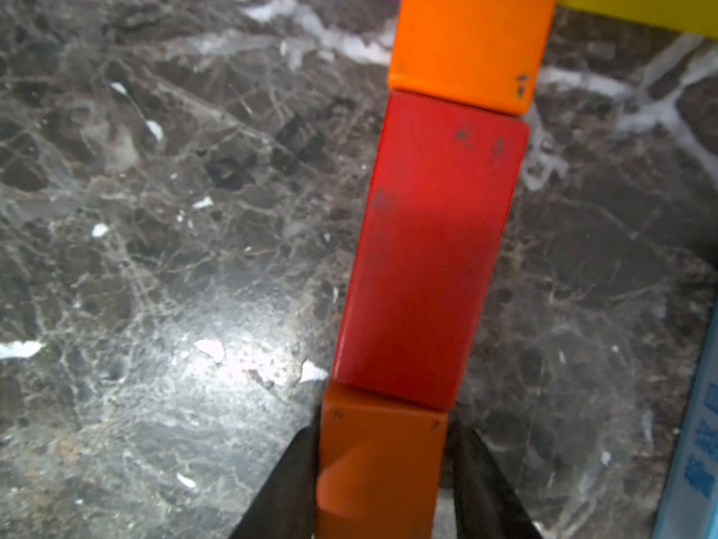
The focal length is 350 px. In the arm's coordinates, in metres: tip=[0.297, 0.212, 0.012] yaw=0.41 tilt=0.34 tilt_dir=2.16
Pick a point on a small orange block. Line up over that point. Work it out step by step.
Small orange block: at (380, 434)
Going straight down, the gripper lands at: (383, 444)
Error right in the picture ≈ 0.000 m
Error up in the picture ≈ 0.011 m
Picture right, in the arm's axes = (cos(yaw), sin(yaw)) = (cos(0.41), sin(0.41)) = (0.917, 0.399)
Picture up, in the arm's axes = (-sin(yaw), cos(yaw)) = (-0.399, 0.917)
Move = error right × picture right + error up × picture up = 0.000 × (0.917, 0.399) + 0.011 × (-0.399, 0.917) = (-0.004, 0.010) m
Goal = tip + move = (0.297, 0.212) + (-0.004, 0.010) = (0.293, 0.222) m
Length of the move = √((-0.004)² + 0.010²) = 0.011 m
Lined up before the move (within 0.02 m)? 0.011 < 0.02, so yes
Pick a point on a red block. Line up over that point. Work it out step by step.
Red block: at (449, 147)
Going straight down, the gripper lands at: (383, 444)
Error right in the picture ≈ 0.014 m
Error up in the picture ≈ 0.071 m
Picture right, in the arm's axes = (cos(yaw), sin(yaw)) = (cos(0.41), sin(0.41)) = (0.917, 0.399)
Picture up, in the arm's axes = (-sin(yaw), cos(yaw)) = (-0.399, 0.917)
Move = error right × picture right + error up × picture up = 0.014 × (0.917, 0.399) + 0.071 × (-0.399, 0.917) = (-0.015, 0.071) m
Goal = tip + move = (0.297, 0.212) + (-0.015, 0.071) = (0.282, 0.283) m
Length of the move = √((-0.015)² + 0.071²) = 0.073 m
Lined up before the move (within 0.02 m)? 0.073 ≥ 0.02, so no
